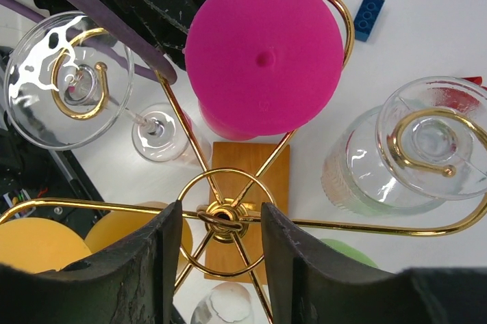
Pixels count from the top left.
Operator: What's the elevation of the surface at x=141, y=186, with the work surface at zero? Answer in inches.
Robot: ~0.0 inches
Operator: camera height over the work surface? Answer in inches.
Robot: ~18.7 inches
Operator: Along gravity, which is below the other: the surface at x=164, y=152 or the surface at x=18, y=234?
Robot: the surface at x=164, y=152
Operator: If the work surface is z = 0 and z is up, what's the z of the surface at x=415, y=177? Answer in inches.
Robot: ~13.1 inches
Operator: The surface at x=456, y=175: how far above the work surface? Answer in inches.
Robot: ~13.1 inches
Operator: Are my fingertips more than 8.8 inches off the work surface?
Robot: yep
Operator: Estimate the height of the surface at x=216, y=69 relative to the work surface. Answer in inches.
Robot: ~13.6 inches
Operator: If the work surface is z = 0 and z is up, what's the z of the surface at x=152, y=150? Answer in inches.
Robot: ~8.7 inches
